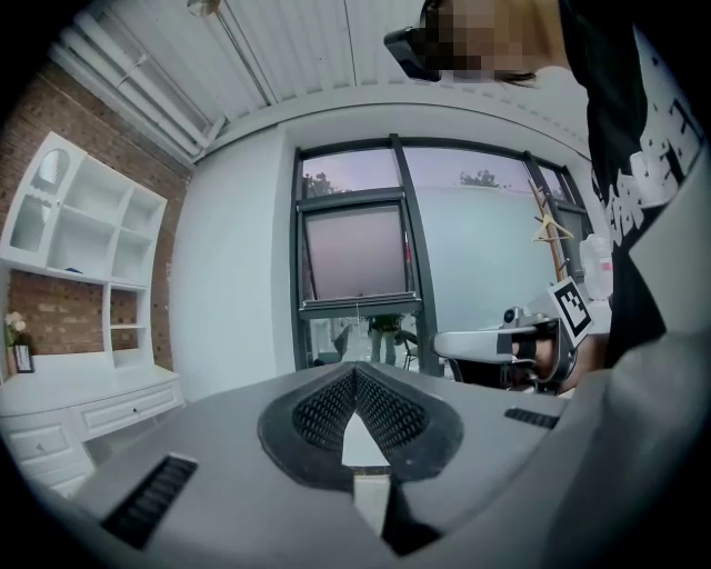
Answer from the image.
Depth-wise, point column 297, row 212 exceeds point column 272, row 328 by 374mm.
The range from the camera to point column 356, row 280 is 1320mm.
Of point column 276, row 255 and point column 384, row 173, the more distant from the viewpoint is point column 384, row 173.
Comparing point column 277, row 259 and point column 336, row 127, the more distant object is point column 336, row 127.
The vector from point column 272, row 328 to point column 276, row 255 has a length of 453mm.
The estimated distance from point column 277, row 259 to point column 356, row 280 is 609mm.
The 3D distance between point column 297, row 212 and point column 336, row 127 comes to 902mm.
